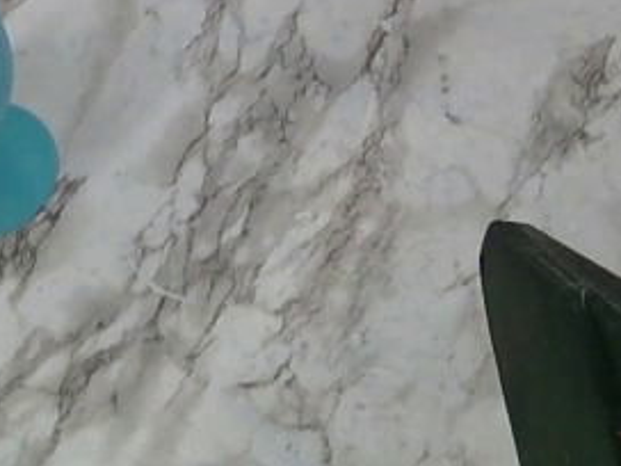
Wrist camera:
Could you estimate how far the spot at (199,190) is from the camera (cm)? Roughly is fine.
47 cm
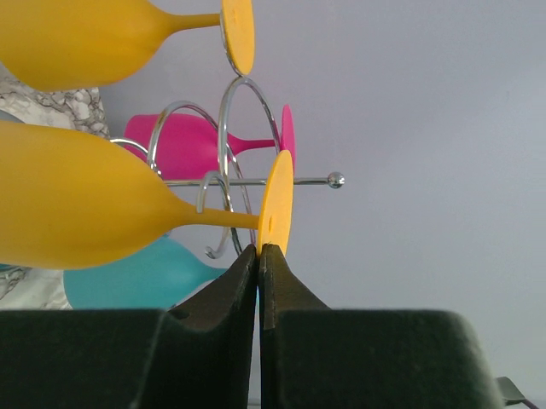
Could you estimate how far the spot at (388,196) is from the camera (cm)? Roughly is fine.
51 cm
